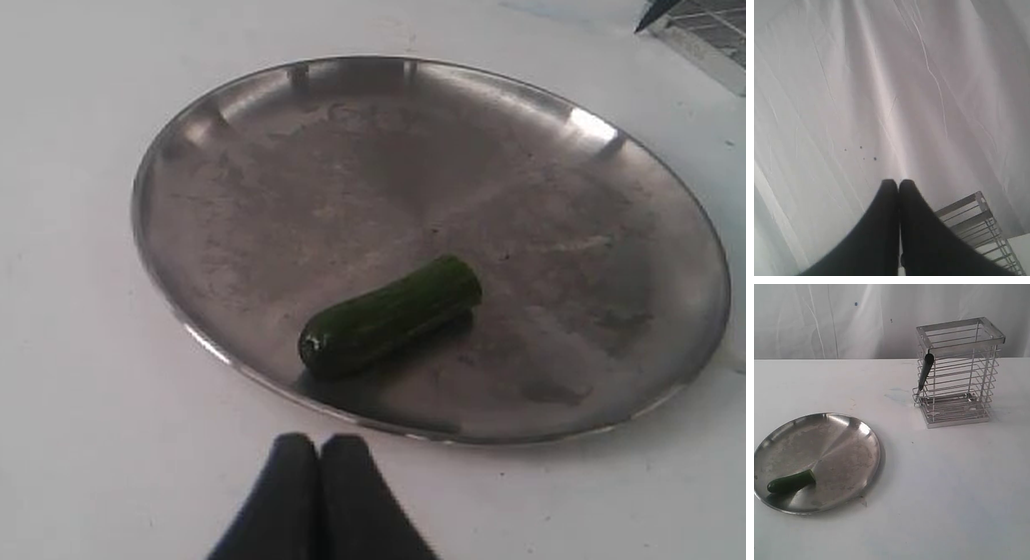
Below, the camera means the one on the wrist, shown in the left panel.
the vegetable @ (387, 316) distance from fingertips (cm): 20
